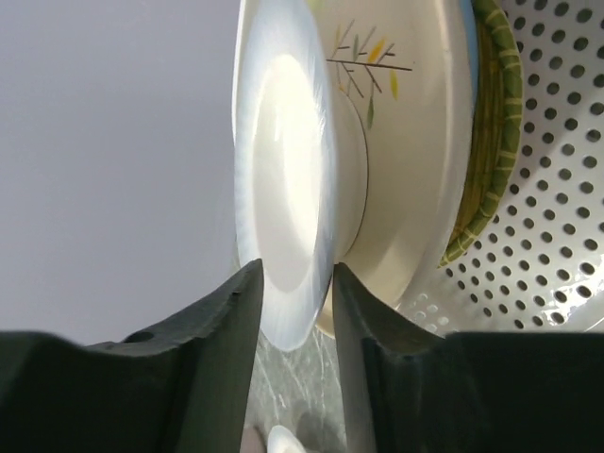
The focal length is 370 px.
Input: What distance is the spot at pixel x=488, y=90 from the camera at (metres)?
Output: About 0.174 m.
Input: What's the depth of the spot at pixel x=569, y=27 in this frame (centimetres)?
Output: Roughly 17.8 cm.
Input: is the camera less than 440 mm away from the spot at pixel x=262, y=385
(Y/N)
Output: N
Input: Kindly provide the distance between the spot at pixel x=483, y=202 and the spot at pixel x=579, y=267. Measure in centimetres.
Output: Best guess: 6.3 cm.
